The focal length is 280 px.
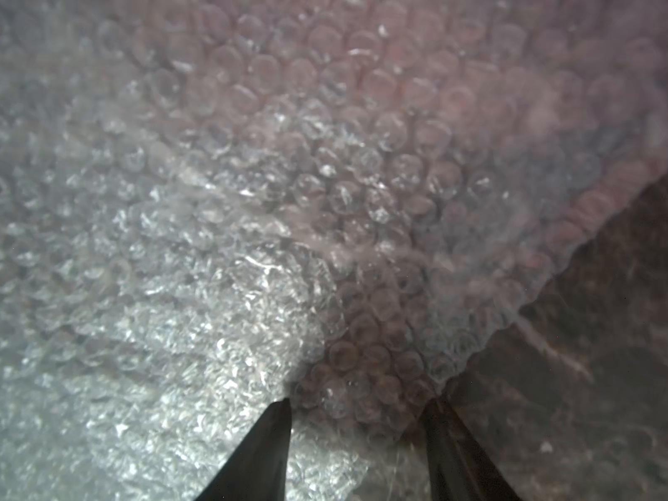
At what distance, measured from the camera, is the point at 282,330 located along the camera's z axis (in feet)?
0.317

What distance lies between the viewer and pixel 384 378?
93mm

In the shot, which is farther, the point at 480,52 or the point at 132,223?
the point at 132,223

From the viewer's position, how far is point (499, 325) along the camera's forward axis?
0.278 feet

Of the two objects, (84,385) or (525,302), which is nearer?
(525,302)

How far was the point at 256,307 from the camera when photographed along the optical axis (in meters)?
0.097

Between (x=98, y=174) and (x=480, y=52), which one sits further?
(x=98, y=174)

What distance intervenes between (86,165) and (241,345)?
76mm

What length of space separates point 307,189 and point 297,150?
0.44 inches

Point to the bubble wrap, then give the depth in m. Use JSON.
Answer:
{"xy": [261, 196], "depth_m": 0.092}

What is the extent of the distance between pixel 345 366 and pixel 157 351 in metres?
0.068

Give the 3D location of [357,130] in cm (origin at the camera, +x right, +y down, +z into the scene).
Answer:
(0.7, -3.4, 8.5)

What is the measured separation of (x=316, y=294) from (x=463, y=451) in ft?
0.185

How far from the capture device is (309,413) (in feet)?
0.323

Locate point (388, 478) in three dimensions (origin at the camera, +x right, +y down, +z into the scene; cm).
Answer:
(2.0, 7.6, 9.7)

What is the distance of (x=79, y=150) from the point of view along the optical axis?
0.328ft

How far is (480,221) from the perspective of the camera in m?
0.082

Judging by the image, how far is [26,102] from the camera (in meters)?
0.101
